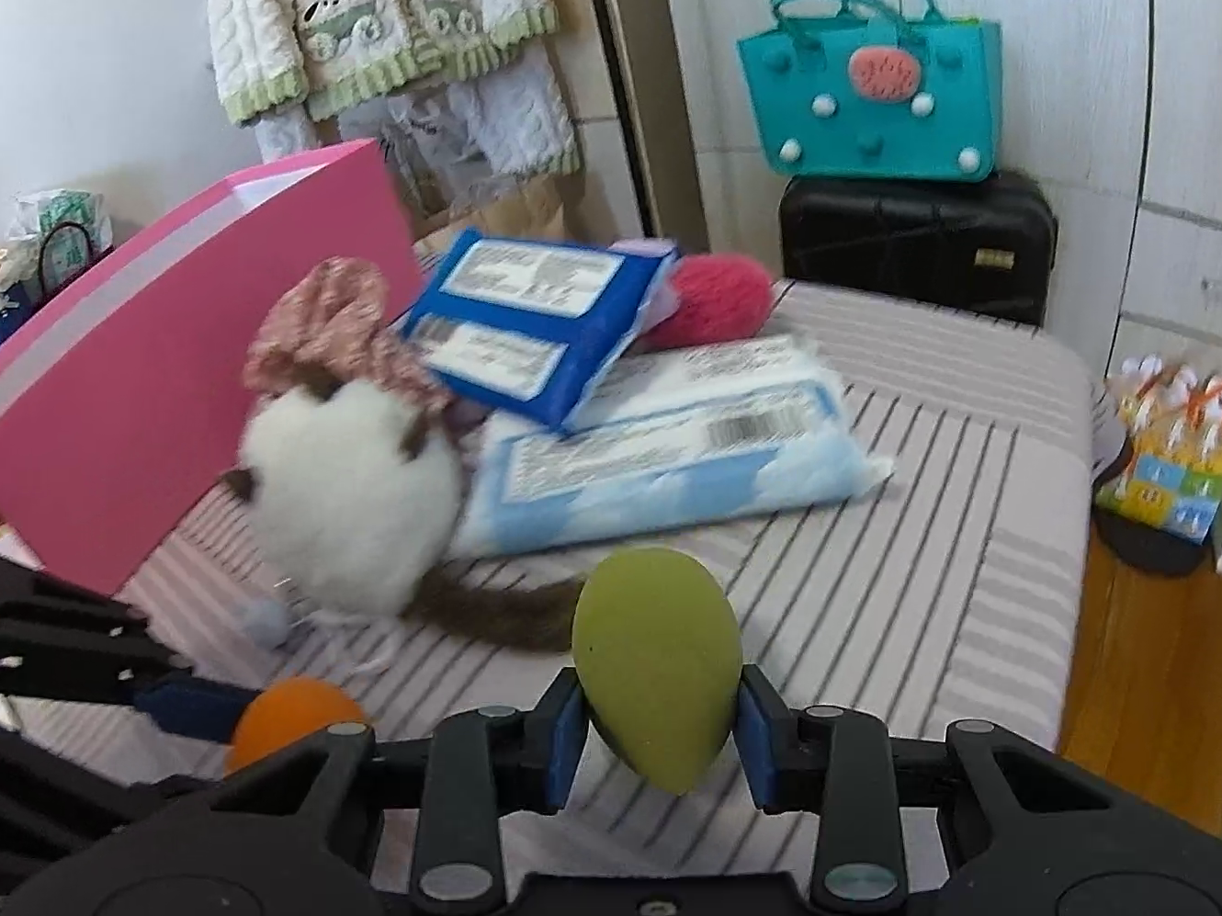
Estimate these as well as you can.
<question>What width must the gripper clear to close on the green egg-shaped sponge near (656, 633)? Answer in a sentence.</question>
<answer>The span of the green egg-shaped sponge near (656, 633) from edge to edge is 3.3 centimeters.</answer>
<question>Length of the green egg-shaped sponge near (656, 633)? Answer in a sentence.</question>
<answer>In the real world, the longest dimension of the green egg-shaped sponge near (656, 633) is about 4.6 centimeters.</answer>
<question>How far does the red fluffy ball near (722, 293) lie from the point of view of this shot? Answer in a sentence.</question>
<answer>The red fluffy ball near (722, 293) sits 27.1 centimeters from the camera.</answer>
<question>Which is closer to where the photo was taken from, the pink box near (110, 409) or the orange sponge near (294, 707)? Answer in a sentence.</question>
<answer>The nearer to the camera, of the pink box near (110, 409) and the orange sponge near (294, 707), is the orange sponge.</answer>
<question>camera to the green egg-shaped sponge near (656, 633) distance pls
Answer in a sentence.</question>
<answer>The camera is separated from the green egg-shaped sponge near (656, 633) by 13.4 centimeters.</answer>
